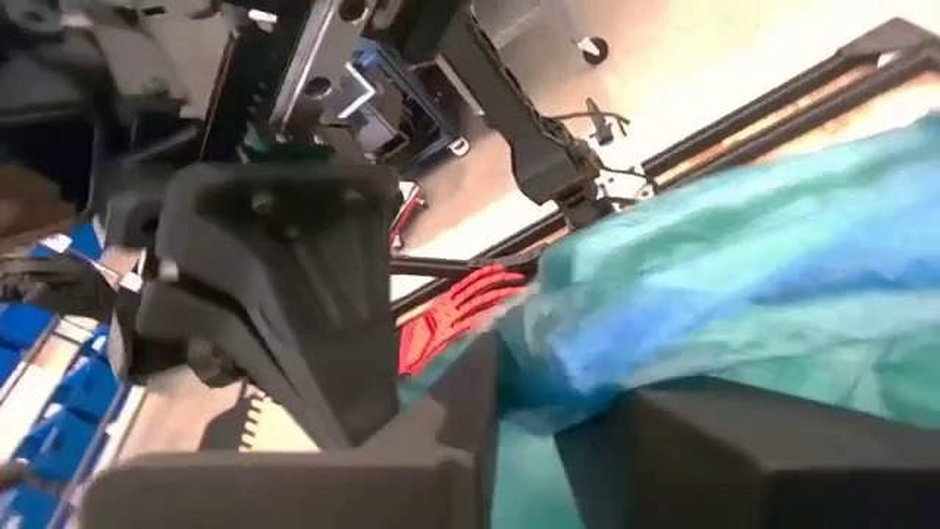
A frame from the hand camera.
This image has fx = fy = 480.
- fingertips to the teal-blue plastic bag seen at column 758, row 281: 2 inches
